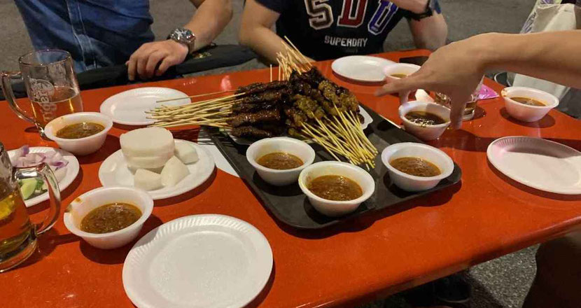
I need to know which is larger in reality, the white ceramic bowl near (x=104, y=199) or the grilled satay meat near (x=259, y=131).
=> The white ceramic bowl.
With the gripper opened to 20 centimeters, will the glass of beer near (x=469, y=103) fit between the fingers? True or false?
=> True.
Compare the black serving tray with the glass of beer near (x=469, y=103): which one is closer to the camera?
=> The black serving tray.
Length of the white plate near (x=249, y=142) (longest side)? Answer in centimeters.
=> 24.5 centimeters.
